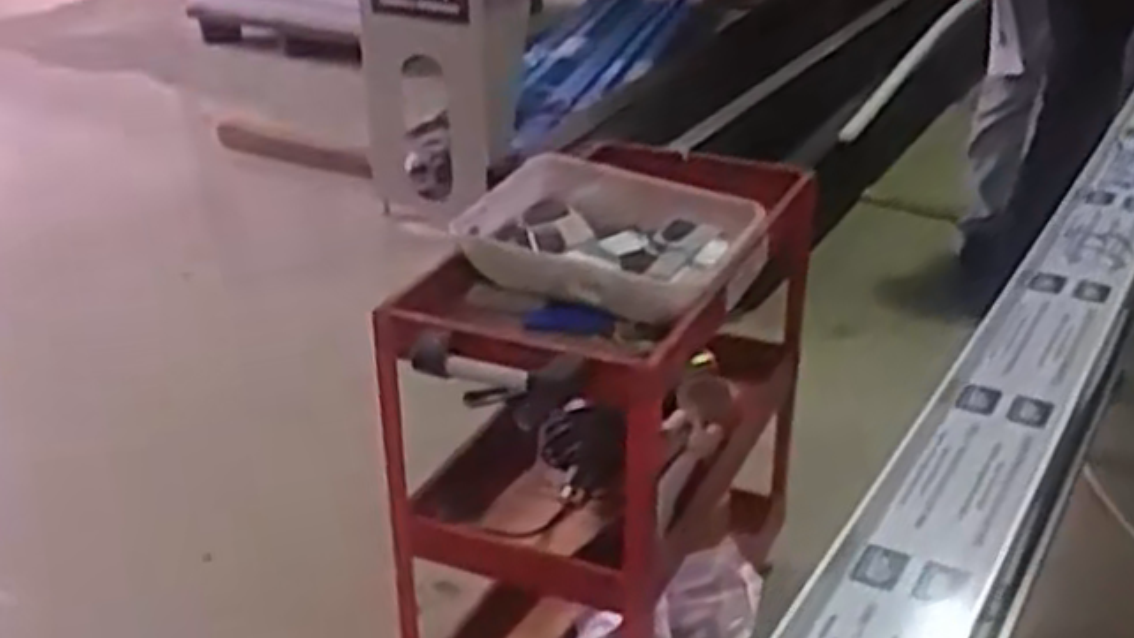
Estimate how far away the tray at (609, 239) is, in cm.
170.0
